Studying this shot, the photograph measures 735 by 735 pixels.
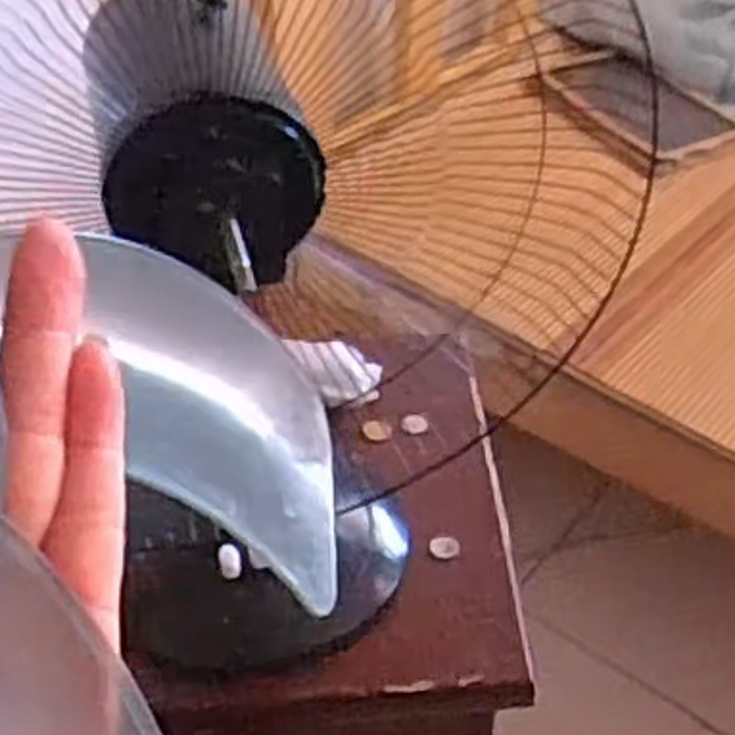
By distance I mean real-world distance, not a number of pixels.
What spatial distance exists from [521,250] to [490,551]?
22.5cm

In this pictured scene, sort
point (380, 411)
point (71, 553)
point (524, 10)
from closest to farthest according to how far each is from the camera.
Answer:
point (71, 553), point (524, 10), point (380, 411)

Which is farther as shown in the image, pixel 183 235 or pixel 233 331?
pixel 183 235

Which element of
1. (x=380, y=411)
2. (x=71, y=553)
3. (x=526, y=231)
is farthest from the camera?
(x=380, y=411)

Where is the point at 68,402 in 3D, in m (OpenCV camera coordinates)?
(-0.063, 0.007, 0.246)

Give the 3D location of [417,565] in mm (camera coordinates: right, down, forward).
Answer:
(33, 128, 732)

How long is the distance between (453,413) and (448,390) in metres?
0.018

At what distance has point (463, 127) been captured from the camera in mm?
570

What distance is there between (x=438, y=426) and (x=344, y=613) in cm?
19.9

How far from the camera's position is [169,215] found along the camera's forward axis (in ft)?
1.822

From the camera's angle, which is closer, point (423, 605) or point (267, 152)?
point (267, 152)

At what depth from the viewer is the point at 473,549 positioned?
2.461 ft

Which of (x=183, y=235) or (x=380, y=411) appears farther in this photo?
(x=380, y=411)

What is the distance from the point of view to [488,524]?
2.499 feet

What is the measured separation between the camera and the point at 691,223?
1185 mm

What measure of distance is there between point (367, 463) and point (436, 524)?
9.7cm

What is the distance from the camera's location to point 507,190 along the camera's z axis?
59.4 centimetres

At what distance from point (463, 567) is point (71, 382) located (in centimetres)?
51.7

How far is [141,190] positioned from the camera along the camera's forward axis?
0.548 m

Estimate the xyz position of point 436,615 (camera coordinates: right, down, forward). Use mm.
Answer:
(44, 156, 708)

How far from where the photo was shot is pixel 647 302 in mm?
1102

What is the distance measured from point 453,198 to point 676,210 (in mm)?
666

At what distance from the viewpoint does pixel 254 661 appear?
0.681 metres
